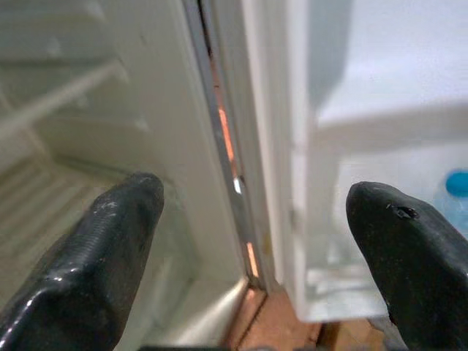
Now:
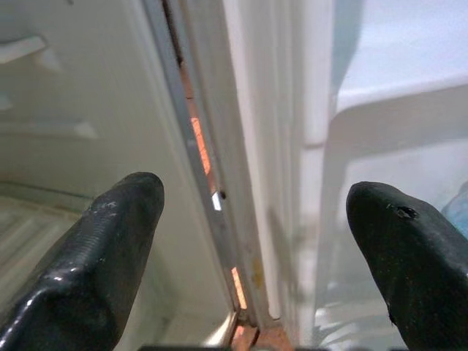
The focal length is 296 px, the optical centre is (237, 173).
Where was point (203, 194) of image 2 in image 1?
[227, 177]
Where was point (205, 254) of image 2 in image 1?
[226, 227]
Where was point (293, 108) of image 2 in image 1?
[287, 127]
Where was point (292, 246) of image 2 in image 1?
[289, 221]
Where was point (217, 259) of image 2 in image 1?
[235, 232]
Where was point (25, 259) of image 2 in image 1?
hidden
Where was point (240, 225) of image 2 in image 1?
[255, 205]
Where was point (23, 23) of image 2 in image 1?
[108, 50]
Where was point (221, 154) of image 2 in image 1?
[242, 149]
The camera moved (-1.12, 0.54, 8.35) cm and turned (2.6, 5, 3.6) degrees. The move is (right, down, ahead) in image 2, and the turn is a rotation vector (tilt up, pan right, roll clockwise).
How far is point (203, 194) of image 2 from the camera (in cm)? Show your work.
Same point in image 1: (227, 177)
Lens distortion: small
Corrected for the turn = (227, 177) rotated by (-2.6, -5, -3.6) degrees = (202, 192)
Parallax in y = 192 − 194 = -2 px, too small to triangulate
Depth ≈ 30.6 cm
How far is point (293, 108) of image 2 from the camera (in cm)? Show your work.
Same point in image 1: (287, 127)
Lens distortion: small
Corrected for the turn = (287, 127) rotated by (-2.6, -5, -3.6) degrees = (258, 139)
Parallax in x = 258 − 293 = -35 px
Pixels from centre = 258 − 237 = 21 px
Depth = (focal length × move right − pixels from centre × move ahead) ÷ parallax = (296 × (-1.12) − 21 × 8.35) ÷ (-35) = (-331.52 − 175.35) ÷ (-35) = -506.87 ÷ (-35) = 14.5 cm
